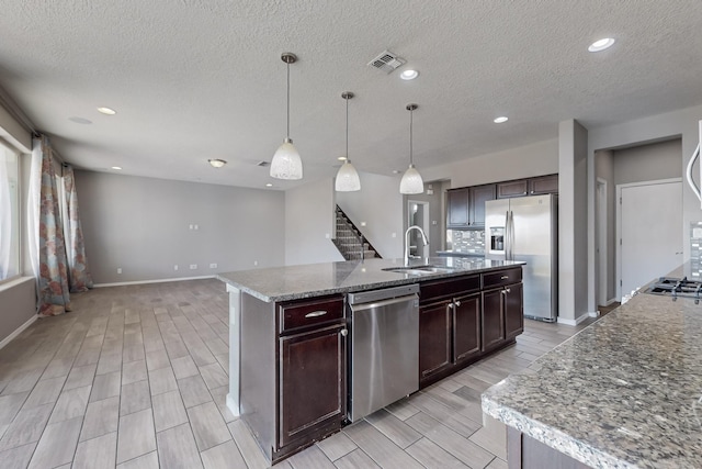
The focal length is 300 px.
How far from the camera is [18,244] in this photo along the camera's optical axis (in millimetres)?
3980

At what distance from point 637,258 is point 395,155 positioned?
13.7 ft

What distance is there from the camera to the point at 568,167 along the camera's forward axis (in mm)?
3879

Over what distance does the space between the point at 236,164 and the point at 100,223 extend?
3642mm

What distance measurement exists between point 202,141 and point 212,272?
15.4 feet

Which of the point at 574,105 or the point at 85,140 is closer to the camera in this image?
the point at 574,105

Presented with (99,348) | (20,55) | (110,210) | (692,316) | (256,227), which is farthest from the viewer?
(256,227)

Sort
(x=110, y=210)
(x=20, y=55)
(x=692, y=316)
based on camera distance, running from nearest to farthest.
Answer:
(x=692, y=316)
(x=20, y=55)
(x=110, y=210)

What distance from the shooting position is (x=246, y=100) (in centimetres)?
317

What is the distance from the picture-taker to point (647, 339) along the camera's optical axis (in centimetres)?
89

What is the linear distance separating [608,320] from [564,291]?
3477mm

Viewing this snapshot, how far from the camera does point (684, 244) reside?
3.39 m

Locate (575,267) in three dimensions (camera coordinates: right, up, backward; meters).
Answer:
(2.92, -0.43, -3.93)

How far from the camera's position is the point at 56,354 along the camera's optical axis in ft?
9.88

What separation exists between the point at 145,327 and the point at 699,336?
4846mm

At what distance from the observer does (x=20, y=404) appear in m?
2.13

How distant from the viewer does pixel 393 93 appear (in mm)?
3035

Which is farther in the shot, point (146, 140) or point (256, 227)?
point (256, 227)

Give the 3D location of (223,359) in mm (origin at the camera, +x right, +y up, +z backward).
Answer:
(-1244, -1217, -2932)

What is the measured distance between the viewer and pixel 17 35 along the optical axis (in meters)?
2.12

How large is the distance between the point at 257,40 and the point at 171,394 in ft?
8.95

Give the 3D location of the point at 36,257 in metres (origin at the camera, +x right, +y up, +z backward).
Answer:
(-4.27, -0.31, -4.09)
